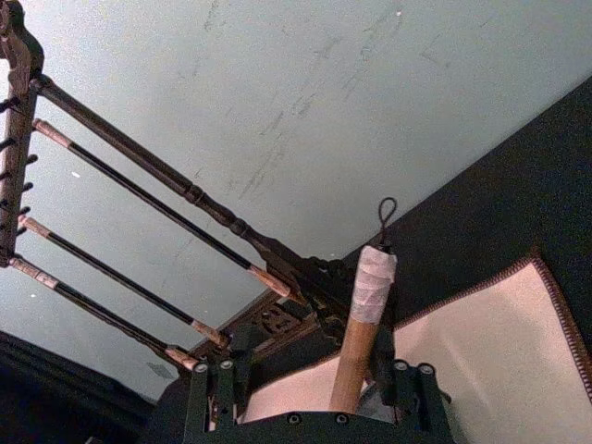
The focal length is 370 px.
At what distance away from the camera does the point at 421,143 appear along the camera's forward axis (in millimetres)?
373

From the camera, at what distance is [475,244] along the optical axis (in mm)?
297

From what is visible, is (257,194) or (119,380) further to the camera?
(119,380)

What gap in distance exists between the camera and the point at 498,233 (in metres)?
0.28

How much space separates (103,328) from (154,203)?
0.69 m

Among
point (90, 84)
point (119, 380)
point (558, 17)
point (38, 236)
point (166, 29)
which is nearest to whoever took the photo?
point (558, 17)

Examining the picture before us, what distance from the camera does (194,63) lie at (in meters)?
0.37

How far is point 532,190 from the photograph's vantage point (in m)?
0.28

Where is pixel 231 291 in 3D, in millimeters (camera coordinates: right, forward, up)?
(-104, 612, -117)

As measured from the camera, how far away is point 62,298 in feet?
2.51

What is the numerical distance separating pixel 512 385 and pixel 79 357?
106.2 cm

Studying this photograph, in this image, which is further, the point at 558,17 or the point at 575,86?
the point at 575,86

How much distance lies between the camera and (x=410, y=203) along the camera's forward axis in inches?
16.59

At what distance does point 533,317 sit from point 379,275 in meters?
0.13

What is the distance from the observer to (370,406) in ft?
0.73

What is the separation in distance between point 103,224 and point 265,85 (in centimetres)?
37.1

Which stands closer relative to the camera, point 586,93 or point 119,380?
point 586,93

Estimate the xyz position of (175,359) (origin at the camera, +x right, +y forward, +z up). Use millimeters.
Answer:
(-137, 419, -158)

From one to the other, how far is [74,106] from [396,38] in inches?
10.35

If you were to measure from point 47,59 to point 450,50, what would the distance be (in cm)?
42.7

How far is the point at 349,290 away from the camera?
30.8 centimetres

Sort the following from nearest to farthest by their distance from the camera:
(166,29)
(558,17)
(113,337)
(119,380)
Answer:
(558,17), (166,29), (113,337), (119,380)

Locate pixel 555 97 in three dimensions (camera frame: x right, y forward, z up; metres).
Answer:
(0.231, 0.319, 0.110)
